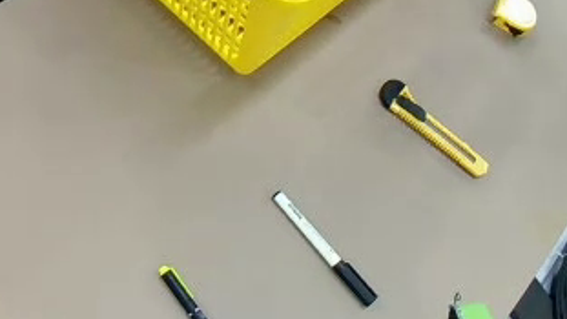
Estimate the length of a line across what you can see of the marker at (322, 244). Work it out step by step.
Actual span ≈ 13.5 cm
Edges: (277, 192), (371, 301)
Apparent span = √((371 - 277)² + (301 - 192)²) = 144 px
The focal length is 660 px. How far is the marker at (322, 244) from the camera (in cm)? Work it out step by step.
Depth = focal length · actual span / apparent span = 660 · 13.5 / 144 = 61.9 cm
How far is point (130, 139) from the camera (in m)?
0.622
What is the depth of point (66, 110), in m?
0.625
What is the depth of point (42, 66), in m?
0.642
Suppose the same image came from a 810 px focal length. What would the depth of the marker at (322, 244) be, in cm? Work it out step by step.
Depth = focal length · actual span / apparent span = 810 · 13.5 / 144 = 75.9 cm
